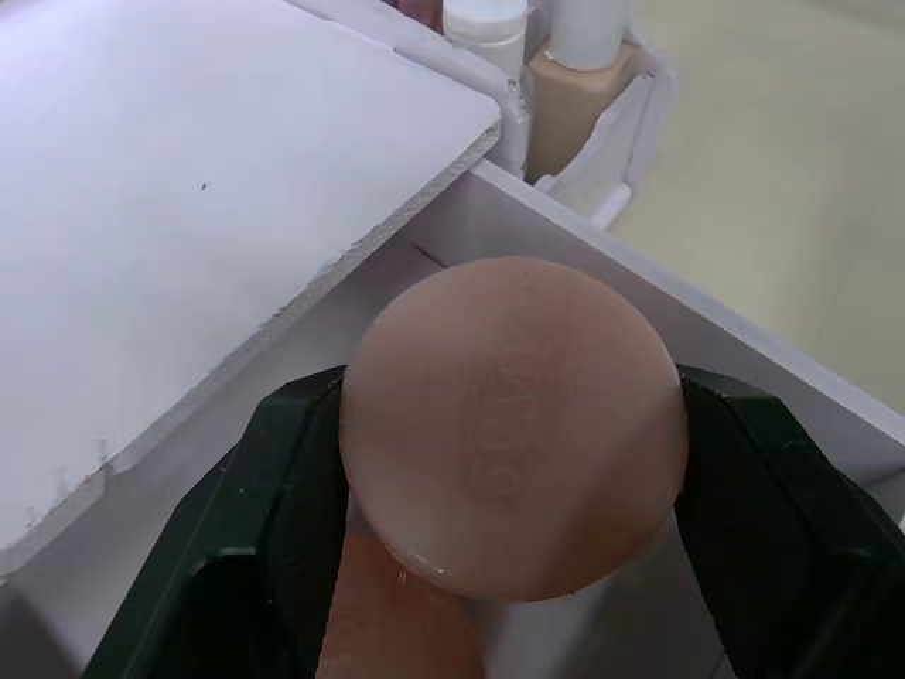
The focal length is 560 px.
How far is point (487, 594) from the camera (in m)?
0.070
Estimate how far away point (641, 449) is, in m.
0.077
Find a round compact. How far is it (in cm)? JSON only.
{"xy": [514, 427], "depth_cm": 7.7}
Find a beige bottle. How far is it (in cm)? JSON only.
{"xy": [583, 70], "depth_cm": 19.7}
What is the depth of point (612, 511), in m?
0.073
